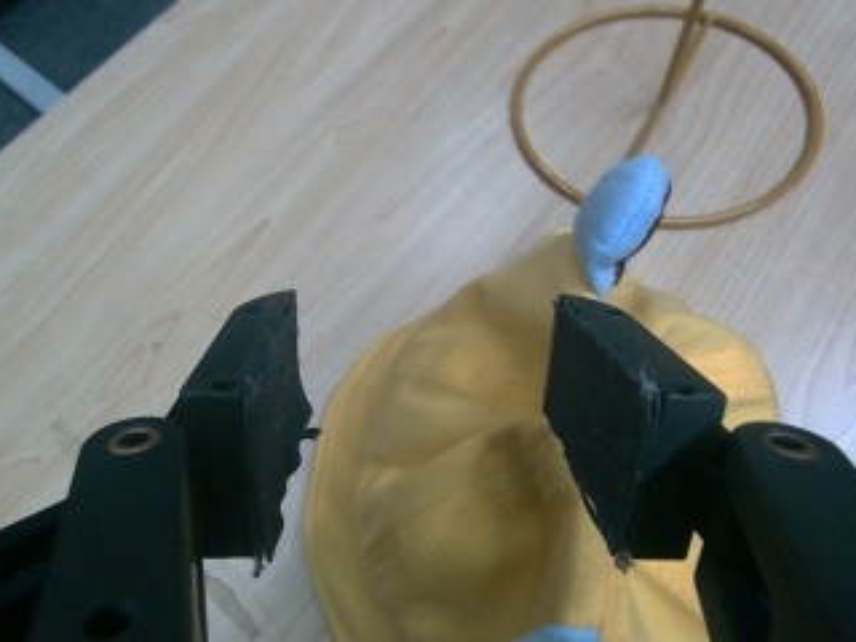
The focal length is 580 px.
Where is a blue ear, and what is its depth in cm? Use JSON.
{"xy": [621, 207], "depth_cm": 13.8}
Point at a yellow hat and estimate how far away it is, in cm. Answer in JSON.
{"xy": [461, 552], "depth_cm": 15.8}
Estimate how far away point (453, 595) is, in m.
0.16
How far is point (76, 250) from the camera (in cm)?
34.3
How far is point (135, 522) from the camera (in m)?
0.06
